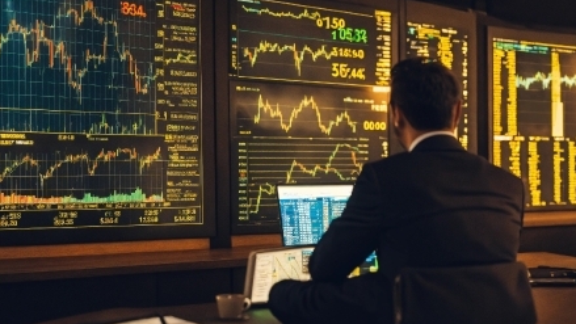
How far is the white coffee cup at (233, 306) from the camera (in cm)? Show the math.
Endpoints: (216, 306), (250, 306)
Actual span ~ 8.9 cm
Span in the image = 250 - 216 = 34 px
Focal length ~ 760 px
Distance from the camera = focal length * actual span / span in the image = 760 * 8.9 / 34 = 198.9 cm
